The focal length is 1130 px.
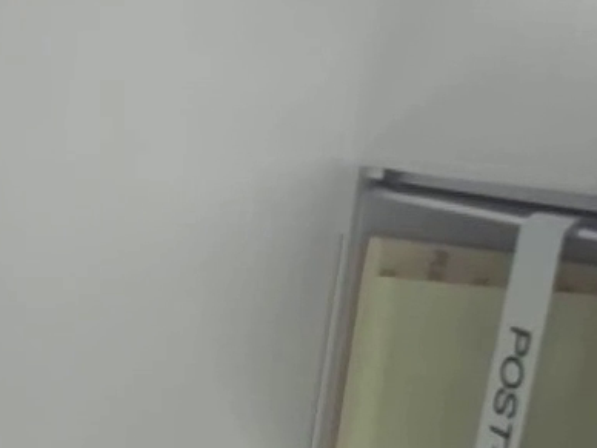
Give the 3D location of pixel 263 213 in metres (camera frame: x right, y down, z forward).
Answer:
(-0.009, -0.003, 0.292)

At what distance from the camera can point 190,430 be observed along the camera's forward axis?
29.1 centimetres

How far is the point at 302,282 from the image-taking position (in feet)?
0.976

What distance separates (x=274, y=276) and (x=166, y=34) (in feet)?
0.219

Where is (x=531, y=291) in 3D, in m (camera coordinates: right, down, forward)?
(0.038, 0.012, 0.195)

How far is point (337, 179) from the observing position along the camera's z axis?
0.976ft

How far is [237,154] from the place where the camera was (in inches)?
11.32

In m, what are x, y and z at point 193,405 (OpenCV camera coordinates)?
(-0.028, 0.047, 0.291)

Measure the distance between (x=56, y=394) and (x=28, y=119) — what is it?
6.9 cm

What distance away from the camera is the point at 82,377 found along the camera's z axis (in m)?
0.280

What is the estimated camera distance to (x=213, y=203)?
0.941 ft

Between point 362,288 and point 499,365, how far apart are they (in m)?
0.084

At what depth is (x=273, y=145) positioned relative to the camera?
0.291 m

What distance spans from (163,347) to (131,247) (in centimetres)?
2.7

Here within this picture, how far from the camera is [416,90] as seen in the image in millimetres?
302

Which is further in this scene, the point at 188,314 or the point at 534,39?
the point at 534,39

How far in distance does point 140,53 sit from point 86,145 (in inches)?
1.01

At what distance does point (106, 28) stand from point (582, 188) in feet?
0.449

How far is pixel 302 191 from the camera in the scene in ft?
0.966

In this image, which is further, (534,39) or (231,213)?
(534,39)
